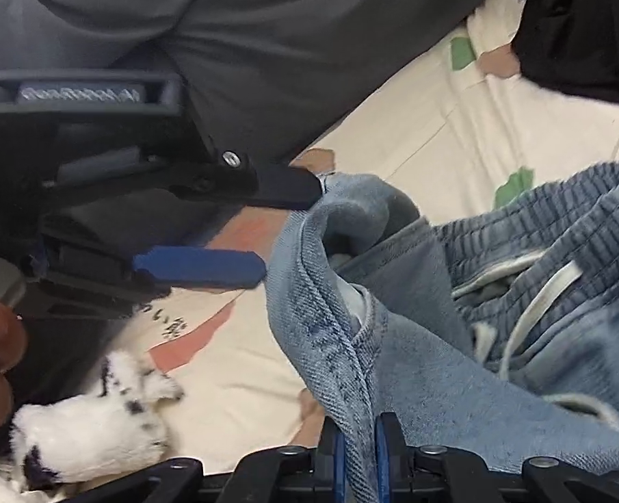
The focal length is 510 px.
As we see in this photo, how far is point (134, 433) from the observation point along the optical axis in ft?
1.31

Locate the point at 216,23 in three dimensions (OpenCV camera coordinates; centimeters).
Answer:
(-9.3, -22.0, 45.6)

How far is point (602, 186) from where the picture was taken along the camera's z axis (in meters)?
0.27

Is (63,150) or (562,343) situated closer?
(63,150)

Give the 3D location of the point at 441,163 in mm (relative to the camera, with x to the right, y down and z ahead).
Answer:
(102, -71, 389)

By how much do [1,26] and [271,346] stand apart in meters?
0.44

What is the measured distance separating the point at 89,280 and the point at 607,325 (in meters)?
0.24

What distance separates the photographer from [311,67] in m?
0.48

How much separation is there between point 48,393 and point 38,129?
44.0 cm

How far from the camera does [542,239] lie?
28.3cm

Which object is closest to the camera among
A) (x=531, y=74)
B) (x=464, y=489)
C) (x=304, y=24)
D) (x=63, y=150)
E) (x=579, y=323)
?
(x=464, y=489)

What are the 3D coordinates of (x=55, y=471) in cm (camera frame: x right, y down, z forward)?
(-24.2, 19.4, 40.3)

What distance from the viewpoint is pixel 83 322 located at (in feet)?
1.57

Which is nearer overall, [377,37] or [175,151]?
[175,151]

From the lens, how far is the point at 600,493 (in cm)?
7.0

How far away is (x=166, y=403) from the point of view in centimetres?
44.2

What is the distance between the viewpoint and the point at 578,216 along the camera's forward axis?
0.872 feet

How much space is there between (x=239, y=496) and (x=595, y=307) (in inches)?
8.67

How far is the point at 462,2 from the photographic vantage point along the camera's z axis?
0.44m

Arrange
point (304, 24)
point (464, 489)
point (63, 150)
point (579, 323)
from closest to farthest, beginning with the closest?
point (464, 489) < point (63, 150) < point (579, 323) < point (304, 24)

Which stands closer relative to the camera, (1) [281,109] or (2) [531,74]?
(2) [531,74]

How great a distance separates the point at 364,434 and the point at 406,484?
31mm

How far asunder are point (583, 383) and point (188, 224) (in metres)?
0.45
